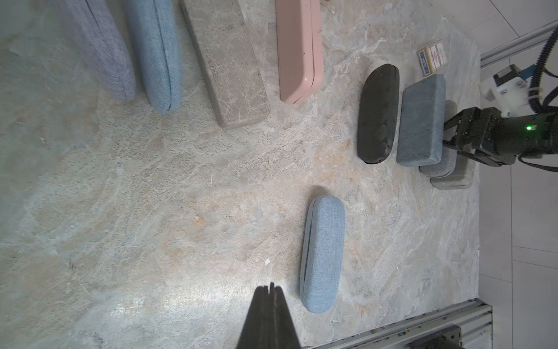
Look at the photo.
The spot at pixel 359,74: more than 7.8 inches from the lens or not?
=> Yes
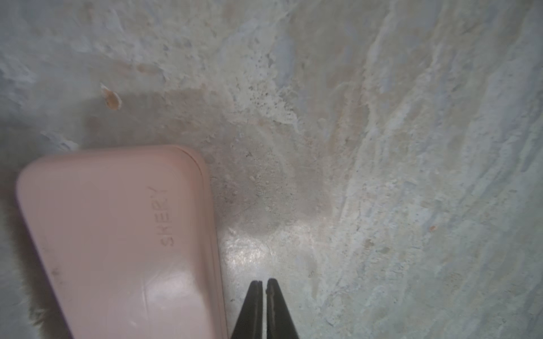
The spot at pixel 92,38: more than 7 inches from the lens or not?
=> No
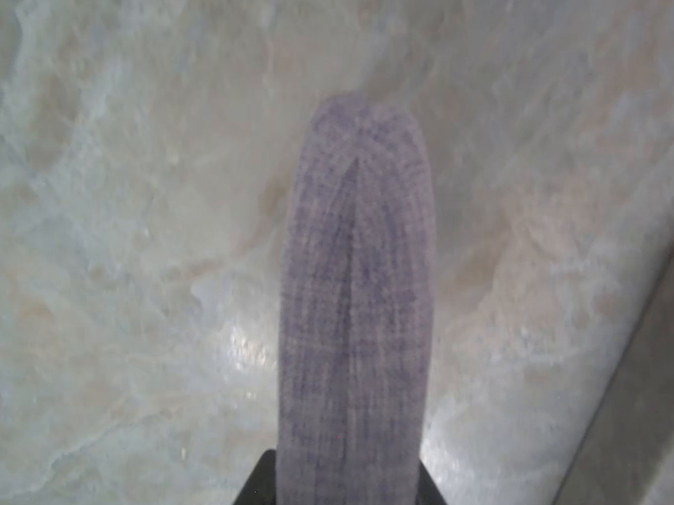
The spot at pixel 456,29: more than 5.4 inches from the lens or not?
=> No
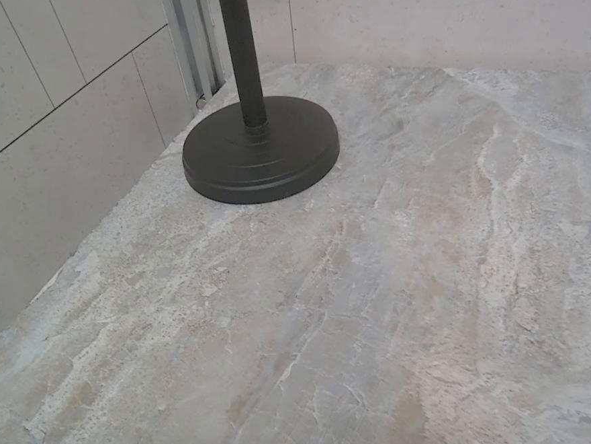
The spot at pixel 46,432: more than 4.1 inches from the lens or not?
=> Yes
